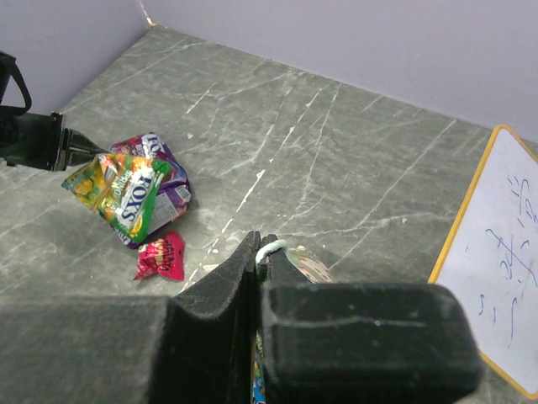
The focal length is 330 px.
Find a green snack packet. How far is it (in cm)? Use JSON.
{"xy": [116, 185], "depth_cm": 50.5}
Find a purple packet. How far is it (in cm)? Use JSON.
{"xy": [172, 199], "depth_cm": 56.5}
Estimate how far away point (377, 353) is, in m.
0.036
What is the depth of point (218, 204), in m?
0.588
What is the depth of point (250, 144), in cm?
64.9
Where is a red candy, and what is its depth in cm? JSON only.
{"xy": [161, 256], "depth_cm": 51.2}
